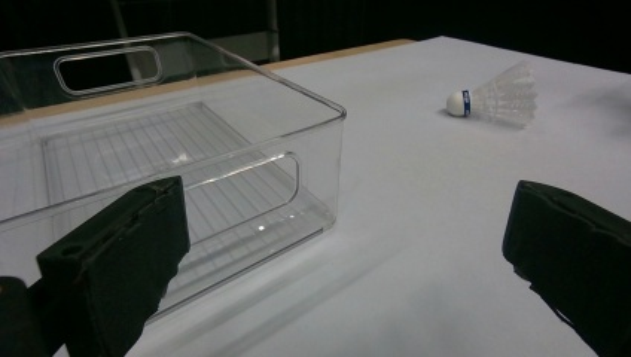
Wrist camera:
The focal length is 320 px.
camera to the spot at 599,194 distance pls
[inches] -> 9.6
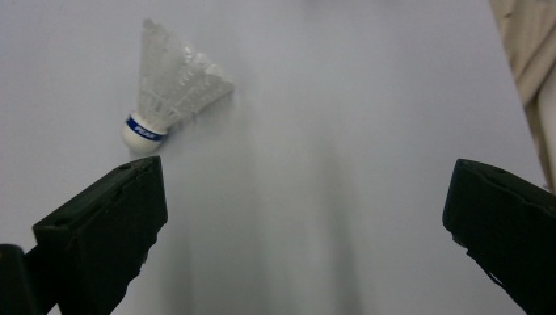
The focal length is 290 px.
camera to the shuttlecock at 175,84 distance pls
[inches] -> 6.5
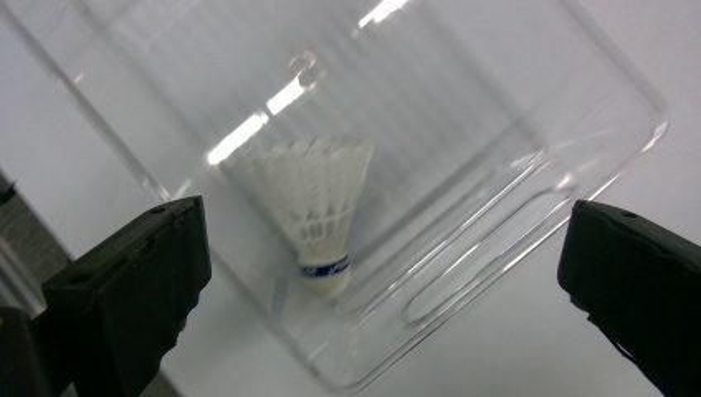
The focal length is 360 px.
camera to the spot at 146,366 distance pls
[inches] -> 2.6
